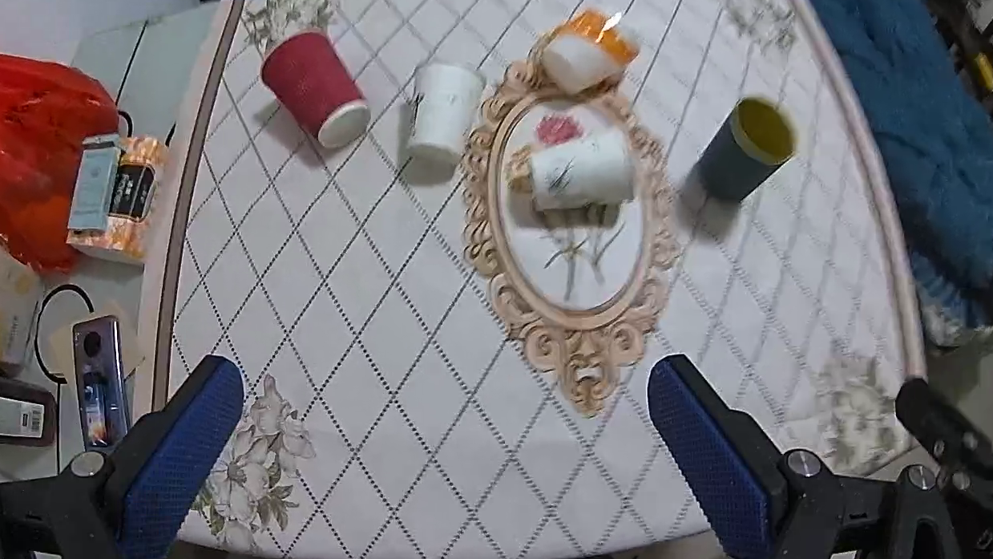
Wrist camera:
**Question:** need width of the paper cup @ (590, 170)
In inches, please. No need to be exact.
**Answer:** 2

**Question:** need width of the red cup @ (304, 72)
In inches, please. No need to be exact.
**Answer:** 3

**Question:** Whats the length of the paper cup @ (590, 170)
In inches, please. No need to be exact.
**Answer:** 4

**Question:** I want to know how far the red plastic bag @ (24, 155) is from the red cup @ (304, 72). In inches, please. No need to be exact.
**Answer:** 14

